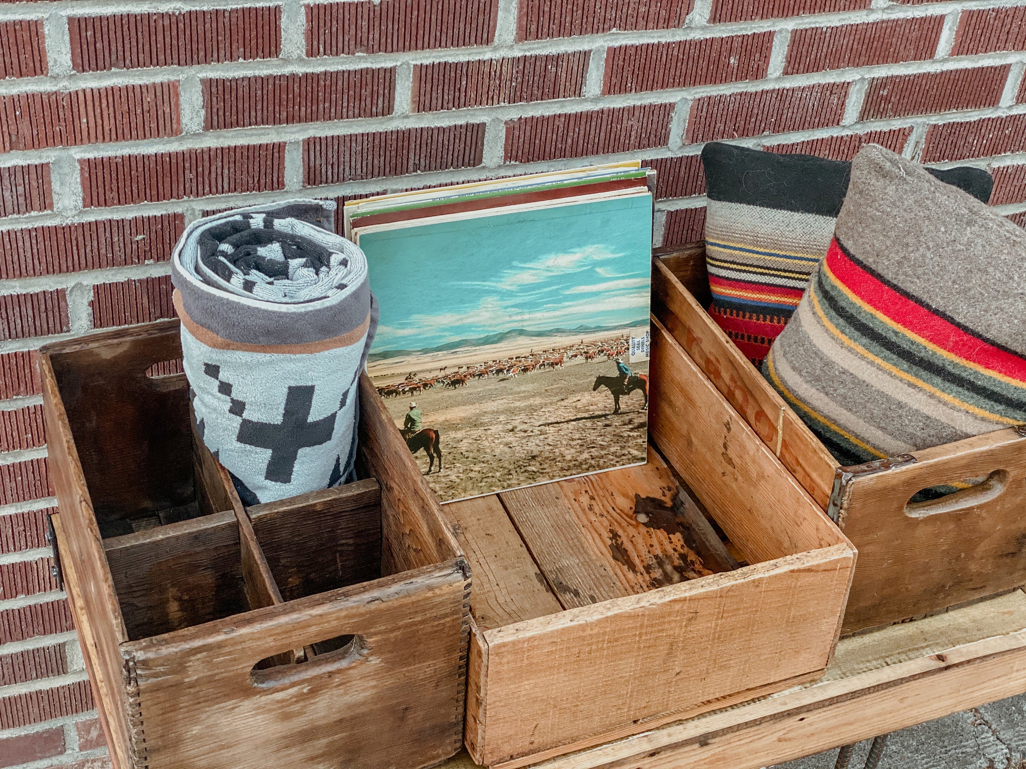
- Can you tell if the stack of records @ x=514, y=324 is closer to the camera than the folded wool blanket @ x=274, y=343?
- no
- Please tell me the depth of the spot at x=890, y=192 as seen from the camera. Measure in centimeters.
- 171.1 cm
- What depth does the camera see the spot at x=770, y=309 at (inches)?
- 76.5 in
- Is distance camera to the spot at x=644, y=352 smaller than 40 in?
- no
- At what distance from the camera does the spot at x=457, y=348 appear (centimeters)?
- 187.1 cm
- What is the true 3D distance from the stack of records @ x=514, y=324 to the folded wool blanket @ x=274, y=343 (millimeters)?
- 391 mm
